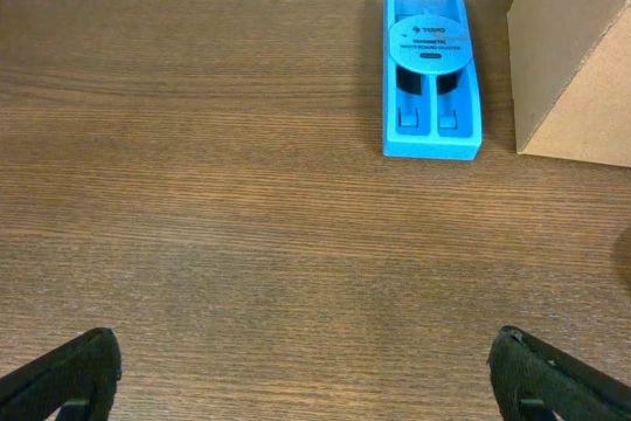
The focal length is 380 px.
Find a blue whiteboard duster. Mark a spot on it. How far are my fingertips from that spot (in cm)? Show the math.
Where the fingertips would meet: at (305, 346), depth ≈ 9.5 cm
Blue whiteboard duster: at (431, 92), depth ≈ 22.1 cm
Ahead = object depth - fingertip depth = 22.1 - 9.5 = 12.6 cm
Right of the fingertips ≈ 7.2 cm
Down from the fingertips ≈ -10.3 cm
Distance = sqrt(ahead^2 + right^2 + down^2) = sqrt(12.6^2 + 7.2^2 + (-10.3)^2) = 17.8 cm
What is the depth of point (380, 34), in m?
0.282
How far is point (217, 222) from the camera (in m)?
0.214
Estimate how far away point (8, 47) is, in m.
0.297
